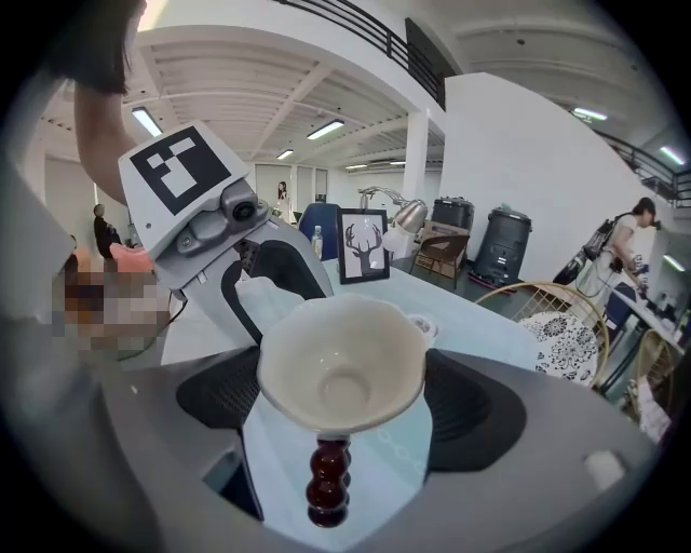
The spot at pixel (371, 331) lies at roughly 9.5 cm from the camera.
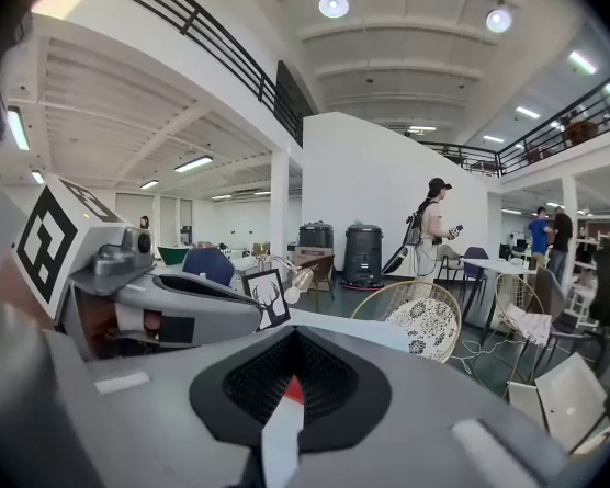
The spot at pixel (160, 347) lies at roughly 6.9 cm from the camera.
